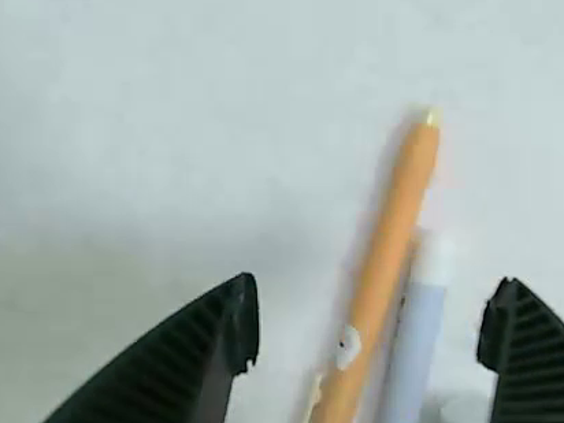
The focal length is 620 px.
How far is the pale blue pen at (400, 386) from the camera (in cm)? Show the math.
Real size ≈ 1.3 cm
Opposite edges: (384, 383), (425, 392)
Apparent size = √((425 - 384)² + (392 - 383)²) = 42 px
Distance from the camera = focal length × real size / apparent size = 620 × 1.3 / 42 = 19.2 cm
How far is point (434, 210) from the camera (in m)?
0.187
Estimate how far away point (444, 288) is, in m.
0.186
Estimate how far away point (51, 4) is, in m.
0.189
